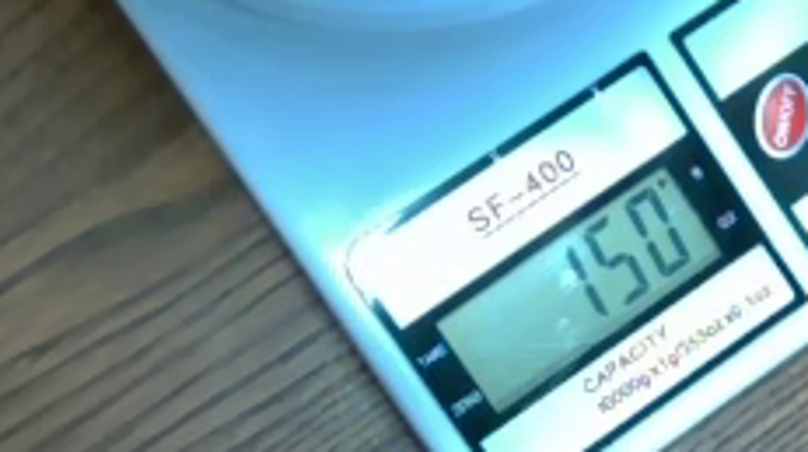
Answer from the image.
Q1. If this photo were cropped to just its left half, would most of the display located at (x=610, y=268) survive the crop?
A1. no

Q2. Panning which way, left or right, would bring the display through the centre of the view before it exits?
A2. right

